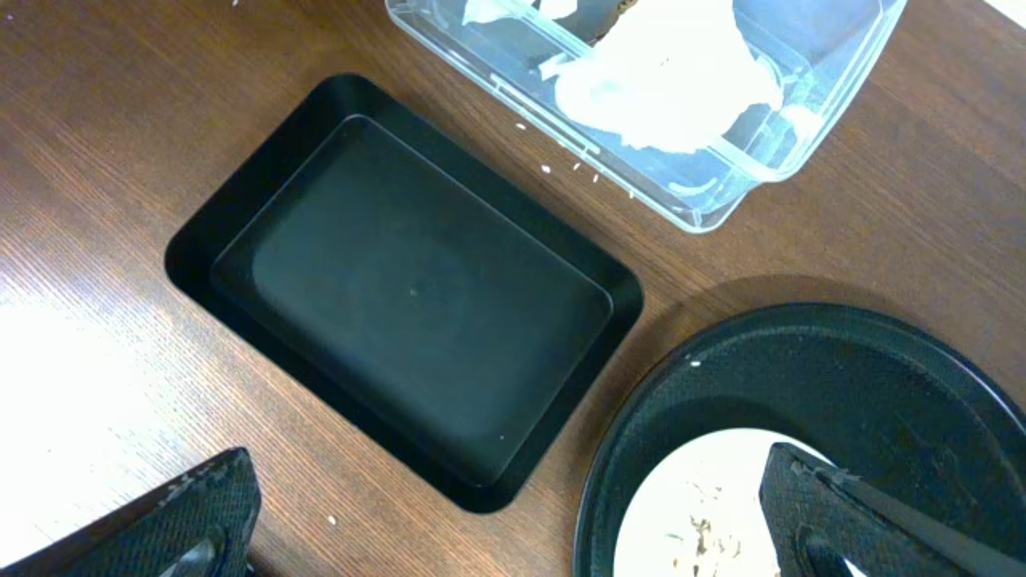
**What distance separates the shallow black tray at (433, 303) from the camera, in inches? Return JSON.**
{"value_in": 14.7}

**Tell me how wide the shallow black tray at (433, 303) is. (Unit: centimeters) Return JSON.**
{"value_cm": 19.7}

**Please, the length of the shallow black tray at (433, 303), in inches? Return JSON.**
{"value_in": 11.0}

